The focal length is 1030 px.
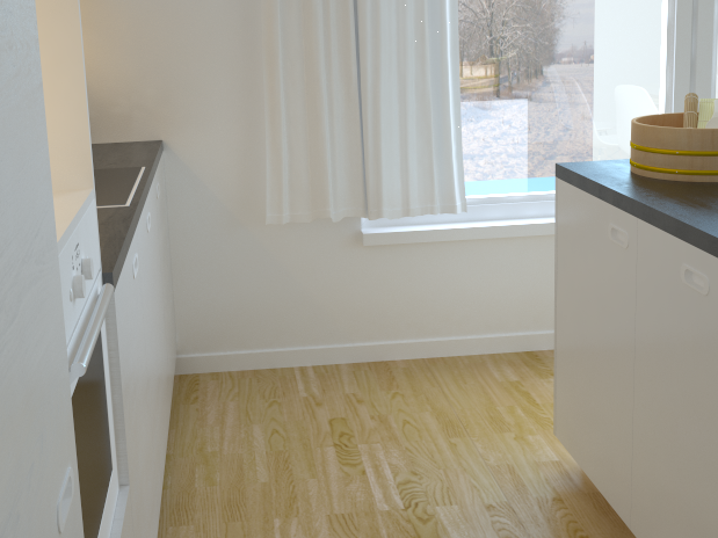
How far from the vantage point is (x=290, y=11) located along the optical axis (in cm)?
377

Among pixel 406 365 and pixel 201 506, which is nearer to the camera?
pixel 201 506

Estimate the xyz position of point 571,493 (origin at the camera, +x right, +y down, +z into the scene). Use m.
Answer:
(0.62, 0.65, 3.10)

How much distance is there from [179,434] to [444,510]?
3.38 feet

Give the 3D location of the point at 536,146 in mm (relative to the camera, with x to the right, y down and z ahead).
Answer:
(716, -497, 4191)

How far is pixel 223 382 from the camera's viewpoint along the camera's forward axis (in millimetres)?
4031

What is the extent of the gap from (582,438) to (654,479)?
19.4 inches

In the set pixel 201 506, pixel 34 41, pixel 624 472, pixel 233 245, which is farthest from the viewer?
pixel 233 245

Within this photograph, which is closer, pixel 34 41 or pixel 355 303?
pixel 34 41

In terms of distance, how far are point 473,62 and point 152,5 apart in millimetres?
1277

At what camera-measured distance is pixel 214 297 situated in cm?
407

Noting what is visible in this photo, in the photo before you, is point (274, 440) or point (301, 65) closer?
point (274, 440)

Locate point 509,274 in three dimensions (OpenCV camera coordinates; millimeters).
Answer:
(607, 19, 4214)

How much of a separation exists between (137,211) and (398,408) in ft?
4.89

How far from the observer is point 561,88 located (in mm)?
4145

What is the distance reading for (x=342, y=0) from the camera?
12.4ft

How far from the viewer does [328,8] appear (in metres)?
3.77

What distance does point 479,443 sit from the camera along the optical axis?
136 inches

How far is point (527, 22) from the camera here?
406cm

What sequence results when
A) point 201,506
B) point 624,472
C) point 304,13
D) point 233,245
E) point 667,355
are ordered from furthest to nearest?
point 233,245
point 304,13
point 201,506
point 624,472
point 667,355

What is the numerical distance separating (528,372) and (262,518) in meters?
1.46

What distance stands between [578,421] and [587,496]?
23 cm

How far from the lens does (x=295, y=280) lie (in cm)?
410
